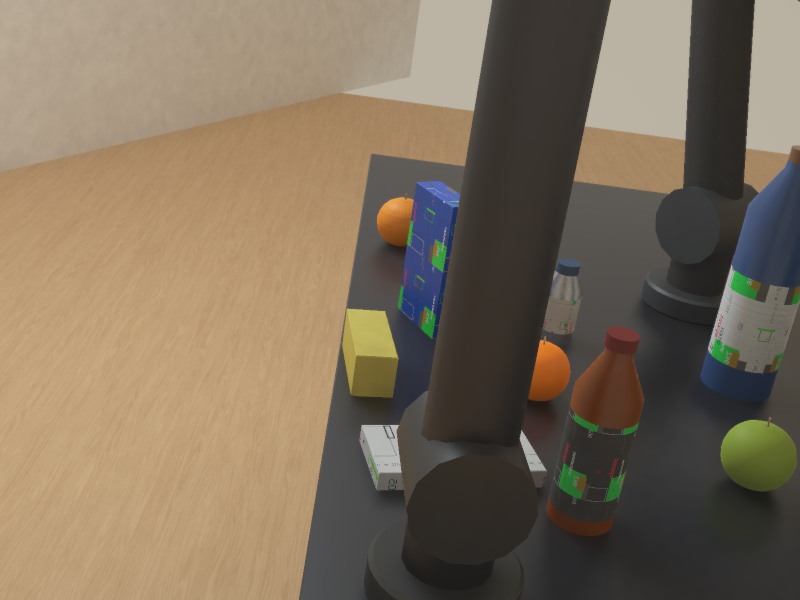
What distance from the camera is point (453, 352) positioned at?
74.9cm

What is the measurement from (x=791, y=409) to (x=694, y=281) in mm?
276

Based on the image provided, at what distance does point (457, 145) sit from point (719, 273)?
3.573 metres

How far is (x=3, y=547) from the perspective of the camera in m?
1.885

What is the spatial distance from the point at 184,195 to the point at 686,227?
263.2cm

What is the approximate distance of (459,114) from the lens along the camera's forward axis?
560.1cm

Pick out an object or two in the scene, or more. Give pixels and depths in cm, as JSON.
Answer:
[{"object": "block", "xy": [369, 354], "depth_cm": 114.4}, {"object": "bottle", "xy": [598, 439], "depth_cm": 93.2}]

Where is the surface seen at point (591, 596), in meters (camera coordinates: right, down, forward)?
(0.165, 0.256, 0.891)

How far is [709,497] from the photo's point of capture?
3.489 feet

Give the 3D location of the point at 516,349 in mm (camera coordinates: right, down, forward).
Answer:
(83, 35, 739)

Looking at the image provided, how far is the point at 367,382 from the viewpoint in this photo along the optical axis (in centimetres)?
115.3

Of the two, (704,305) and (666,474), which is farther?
(704,305)

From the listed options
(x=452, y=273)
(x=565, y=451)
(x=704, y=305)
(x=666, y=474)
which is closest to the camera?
(x=452, y=273)

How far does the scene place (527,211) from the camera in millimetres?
694

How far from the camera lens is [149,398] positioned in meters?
2.436

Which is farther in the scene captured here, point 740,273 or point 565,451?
point 740,273

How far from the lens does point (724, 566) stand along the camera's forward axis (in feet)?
3.140

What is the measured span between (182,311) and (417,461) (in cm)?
220.6
